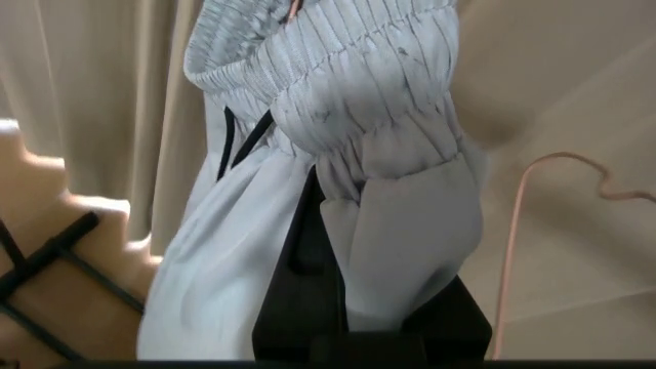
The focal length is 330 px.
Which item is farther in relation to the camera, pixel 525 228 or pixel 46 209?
pixel 46 209

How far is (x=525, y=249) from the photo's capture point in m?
0.387

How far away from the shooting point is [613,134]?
10.75 inches

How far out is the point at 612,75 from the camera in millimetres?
245

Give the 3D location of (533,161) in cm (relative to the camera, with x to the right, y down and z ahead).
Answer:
(19.9, -2.5, 31.7)

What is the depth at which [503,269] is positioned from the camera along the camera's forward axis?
0.419m

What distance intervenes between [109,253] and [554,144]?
100.1 cm

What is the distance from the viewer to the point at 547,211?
0.343 meters

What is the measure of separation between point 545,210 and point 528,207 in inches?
0.63

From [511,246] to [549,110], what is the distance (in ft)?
0.586

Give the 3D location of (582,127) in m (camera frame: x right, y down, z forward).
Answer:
(0.217, -0.050, 0.279)

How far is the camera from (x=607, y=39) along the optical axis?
230mm

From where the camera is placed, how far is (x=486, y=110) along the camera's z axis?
297 mm

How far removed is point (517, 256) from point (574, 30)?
26.0cm

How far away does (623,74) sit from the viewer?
24.3 cm

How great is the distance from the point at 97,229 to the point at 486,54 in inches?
39.37

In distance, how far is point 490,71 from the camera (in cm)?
27.3

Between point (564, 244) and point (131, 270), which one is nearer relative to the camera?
point (564, 244)

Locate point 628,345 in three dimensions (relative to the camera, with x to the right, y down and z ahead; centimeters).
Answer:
(41.7, 21.9, 45.5)

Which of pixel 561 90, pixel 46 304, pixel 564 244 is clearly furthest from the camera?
pixel 46 304

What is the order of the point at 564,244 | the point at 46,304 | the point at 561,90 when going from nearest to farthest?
1. the point at 561,90
2. the point at 564,244
3. the point at 46,304

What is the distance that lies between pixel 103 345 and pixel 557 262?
95.7cm
